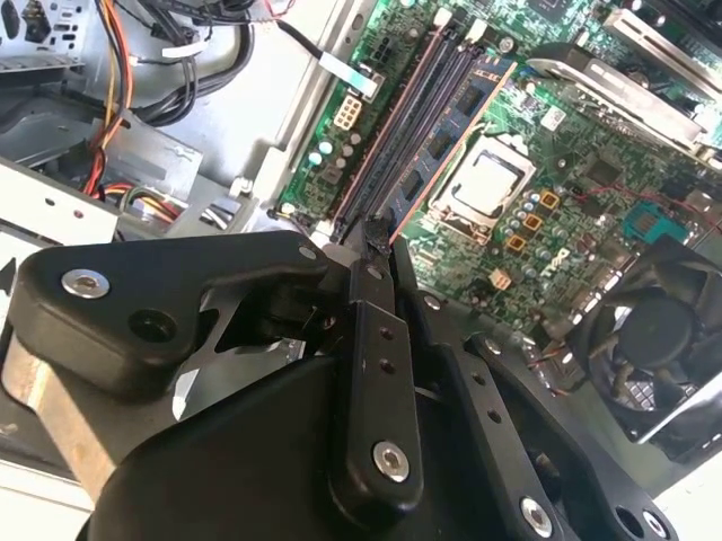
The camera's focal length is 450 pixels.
Input: What's the depth to the fan located at [660, 339]? (in mm) Leave out the unit.
Output: 242
Input: Give me the direct distance from the surface at [500, 50] to the fan located at [660, 339]. (in mm) Leave out the unit.
Output: 191
Input: how far away is the surface at [346, 37] from the camera in this shot
(in mm) Leave out the unit.
Output: 273
